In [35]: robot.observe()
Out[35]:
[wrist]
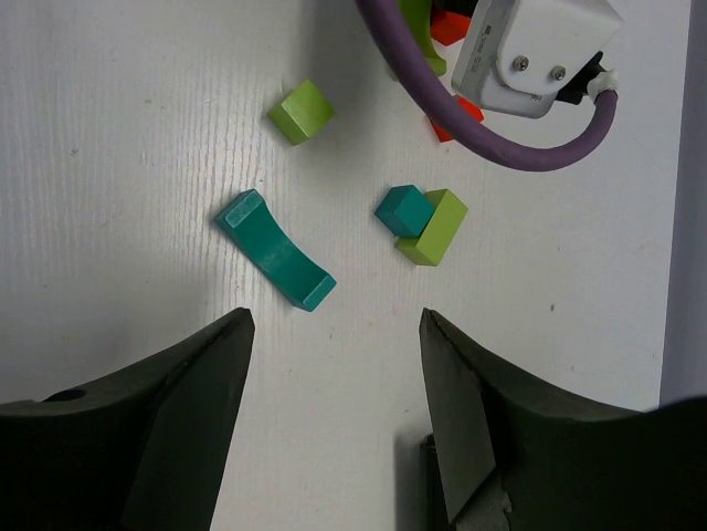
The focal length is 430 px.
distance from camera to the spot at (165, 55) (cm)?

22.9 centimetres from the camera.

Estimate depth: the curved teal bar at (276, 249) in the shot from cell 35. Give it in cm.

That's 25.7 centimetres.

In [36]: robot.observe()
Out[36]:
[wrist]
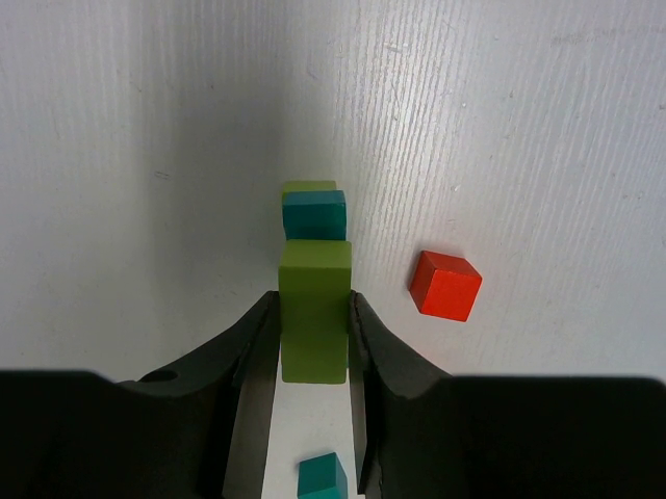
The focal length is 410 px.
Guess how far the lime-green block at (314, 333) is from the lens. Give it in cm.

Looks like 14.6 centimetres.

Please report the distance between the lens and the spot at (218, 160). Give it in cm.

19.5 centimetres or so.

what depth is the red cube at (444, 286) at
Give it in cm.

I'd say 19.6 centimetres.

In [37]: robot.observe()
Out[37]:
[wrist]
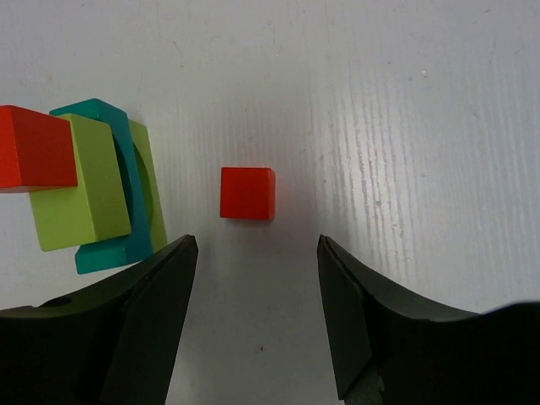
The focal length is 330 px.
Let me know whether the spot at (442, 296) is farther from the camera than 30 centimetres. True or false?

false

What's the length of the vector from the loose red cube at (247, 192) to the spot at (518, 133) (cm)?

Close to 14.0 centimetres.

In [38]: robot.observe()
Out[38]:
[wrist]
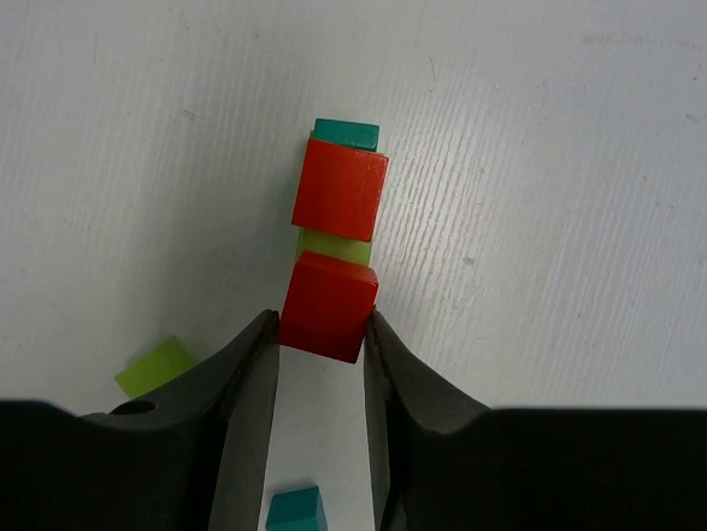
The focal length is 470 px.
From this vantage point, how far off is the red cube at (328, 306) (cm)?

It's roughly 13.5 centimetres from the lens.

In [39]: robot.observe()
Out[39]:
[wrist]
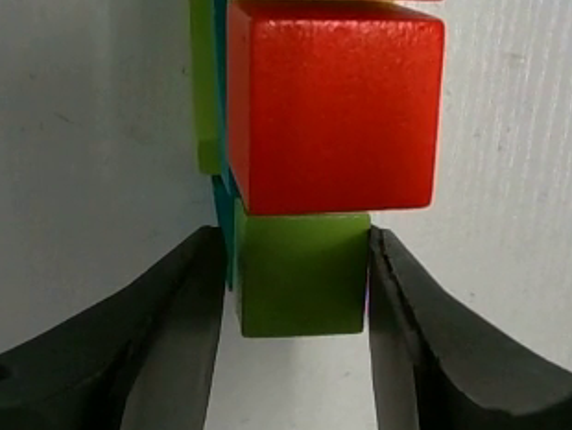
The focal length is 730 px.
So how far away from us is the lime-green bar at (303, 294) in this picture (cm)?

I'd say 13.9 centimetres.

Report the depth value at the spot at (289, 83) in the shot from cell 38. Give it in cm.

It's about 22.2 centimetres away.

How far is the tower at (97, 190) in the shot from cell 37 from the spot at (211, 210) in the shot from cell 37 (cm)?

I'd say 6.9 centimetres.

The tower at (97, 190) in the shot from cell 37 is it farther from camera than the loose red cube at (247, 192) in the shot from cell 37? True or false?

false

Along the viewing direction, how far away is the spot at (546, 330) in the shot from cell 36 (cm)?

It's roughly 23.4 centimetres from the lens.

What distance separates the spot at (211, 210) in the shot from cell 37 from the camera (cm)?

I'd say 18.9 centimetres.

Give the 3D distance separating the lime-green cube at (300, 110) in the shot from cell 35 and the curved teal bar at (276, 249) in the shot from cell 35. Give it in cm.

They're about 8.0 centimetres apart.

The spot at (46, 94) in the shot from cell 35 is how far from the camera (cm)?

Around 20.5 centimetres.

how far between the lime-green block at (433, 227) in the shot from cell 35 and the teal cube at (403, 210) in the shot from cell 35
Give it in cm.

It's about 2.7 centimetres.

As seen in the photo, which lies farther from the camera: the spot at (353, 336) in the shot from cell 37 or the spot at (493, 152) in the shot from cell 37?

the spot at (493, 152) in the shot from cell 37

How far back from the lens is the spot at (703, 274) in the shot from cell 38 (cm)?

It's 24.1 centimetres away.

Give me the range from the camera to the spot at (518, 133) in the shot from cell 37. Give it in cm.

Its depth is about 16.6 centimetres.

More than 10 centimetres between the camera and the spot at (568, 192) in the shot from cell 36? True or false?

true

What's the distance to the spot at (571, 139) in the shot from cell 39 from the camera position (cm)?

Approximately 19.5 centimetres.

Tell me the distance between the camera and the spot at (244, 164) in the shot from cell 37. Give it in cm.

It's 18.6 centimetres away.

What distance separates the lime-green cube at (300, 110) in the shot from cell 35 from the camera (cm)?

The camera is 24.5 centimetres from the lime-green cube at (300, 110) in the shot from cell 35.

